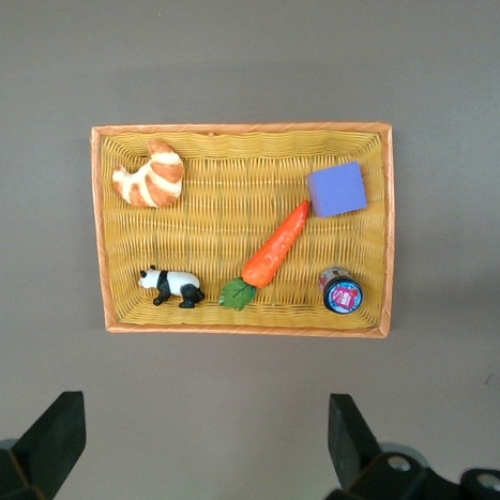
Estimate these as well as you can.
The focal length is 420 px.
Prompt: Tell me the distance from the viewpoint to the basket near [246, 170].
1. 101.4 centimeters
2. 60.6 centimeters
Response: 2. 60.6 centimeters

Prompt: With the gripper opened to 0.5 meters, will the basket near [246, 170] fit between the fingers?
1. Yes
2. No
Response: 1. Yes

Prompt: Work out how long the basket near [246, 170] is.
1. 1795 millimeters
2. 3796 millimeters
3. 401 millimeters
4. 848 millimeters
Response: 3. 401 millimeters

